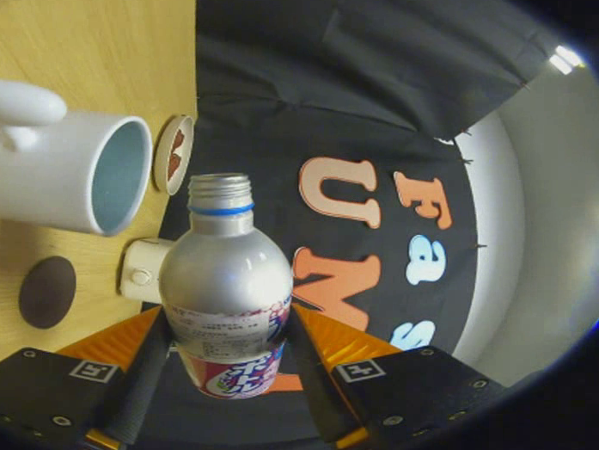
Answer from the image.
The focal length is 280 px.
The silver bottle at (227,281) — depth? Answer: Estimated at 0.104 m.
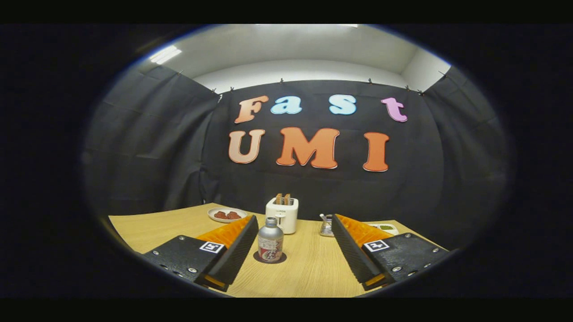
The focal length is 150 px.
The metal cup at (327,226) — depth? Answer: Estimated at 0.548 m.
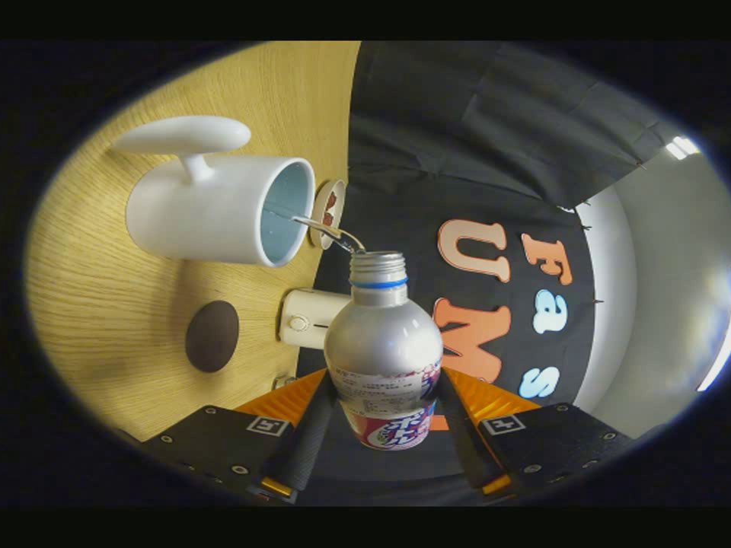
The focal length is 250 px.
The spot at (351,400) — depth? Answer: Estimated at 0.115 m.
